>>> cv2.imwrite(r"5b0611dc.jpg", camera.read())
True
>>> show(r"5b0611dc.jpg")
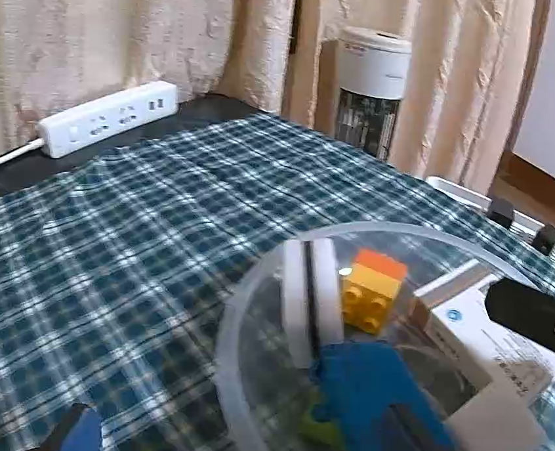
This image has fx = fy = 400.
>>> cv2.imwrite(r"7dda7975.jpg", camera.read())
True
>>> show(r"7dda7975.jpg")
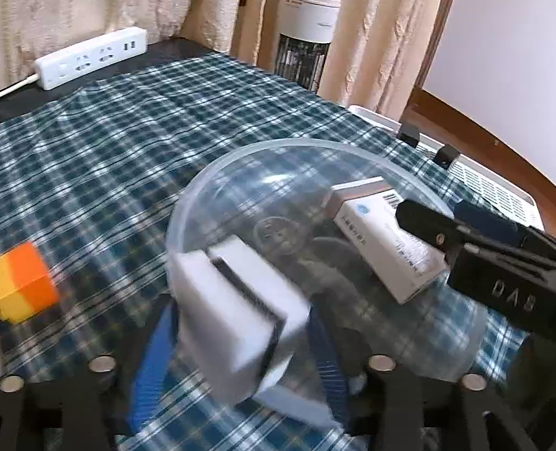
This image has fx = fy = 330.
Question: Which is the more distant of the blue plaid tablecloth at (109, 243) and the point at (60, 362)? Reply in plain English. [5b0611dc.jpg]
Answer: The blue plaid tablecloth at (109, 243) is the farther one.

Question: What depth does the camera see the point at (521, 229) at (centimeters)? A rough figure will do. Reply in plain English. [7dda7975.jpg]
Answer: About 18 cm from the camera.

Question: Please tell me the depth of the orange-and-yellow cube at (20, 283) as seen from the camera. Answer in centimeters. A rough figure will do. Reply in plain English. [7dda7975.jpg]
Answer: Estimated at 14 cm.

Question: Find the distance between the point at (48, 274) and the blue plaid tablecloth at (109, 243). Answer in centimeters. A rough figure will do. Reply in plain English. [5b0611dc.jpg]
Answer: Just about 5 cm.

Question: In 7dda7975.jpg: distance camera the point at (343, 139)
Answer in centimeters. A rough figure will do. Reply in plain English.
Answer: It's roughly 35 cm from the lens.

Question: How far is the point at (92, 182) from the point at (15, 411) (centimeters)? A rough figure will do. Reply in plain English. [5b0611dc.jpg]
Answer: Straight line: 24 cm.

